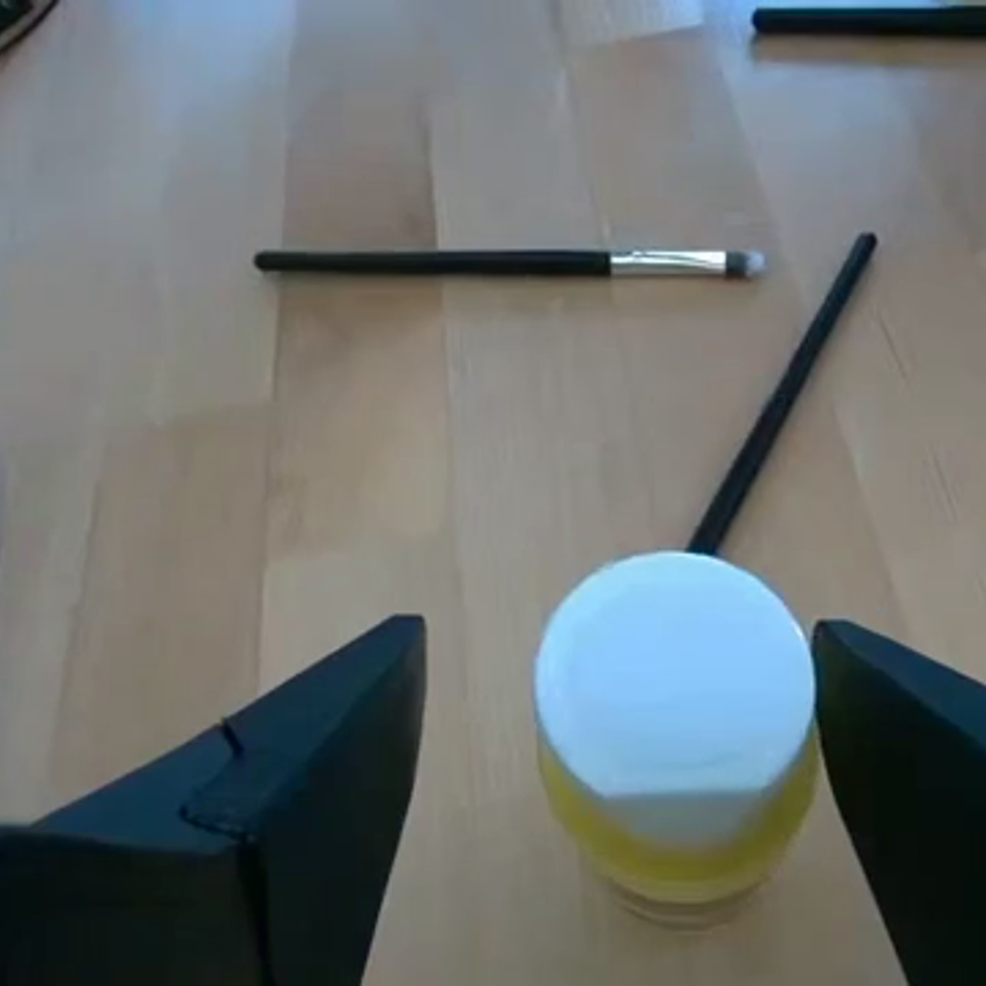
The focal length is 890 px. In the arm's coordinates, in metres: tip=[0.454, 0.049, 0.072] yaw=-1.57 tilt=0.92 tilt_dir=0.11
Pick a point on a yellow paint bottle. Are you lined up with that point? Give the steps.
Yellow paint bottle: at (677, 727)
Spot straight below the gripper: (616, 656)
Error right in the image ~ 0.006 m
Error up in the image ~ -0.015 m
Image right, in the arm's axes = (cos(yaw), sin(yaw)) = (cos(-1.57), sin(-1.57)) = (0.001, -1.000)
Image up, in the arm's axes = (-sin(yaw), cos(yaw)) = (1.000, 0.001)
Move = error right * image right + error up * image up = 0.006 * (0.001, -1.000) + (-0.015) * (1.000, 0.001) = (-0.015, -0.006) m
Goal = tip + move = (0.454, 0.049) + (-0.015, -0.006) = (0.439, 0.043) m
Length of the move = sqrt((-0.015)**2 + (-0.006)**2) = 0.016 m
Lined up (within 0.02 m)? 0.016 < 0.02, so yes
